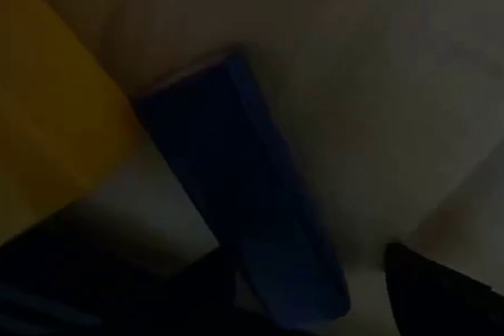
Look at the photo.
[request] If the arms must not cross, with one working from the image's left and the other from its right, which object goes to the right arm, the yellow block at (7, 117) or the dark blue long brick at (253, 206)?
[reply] the dark blue long brick
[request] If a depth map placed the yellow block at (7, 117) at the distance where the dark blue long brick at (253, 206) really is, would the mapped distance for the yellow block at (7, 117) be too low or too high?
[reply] too high
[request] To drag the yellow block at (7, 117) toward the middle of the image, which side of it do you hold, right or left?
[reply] right
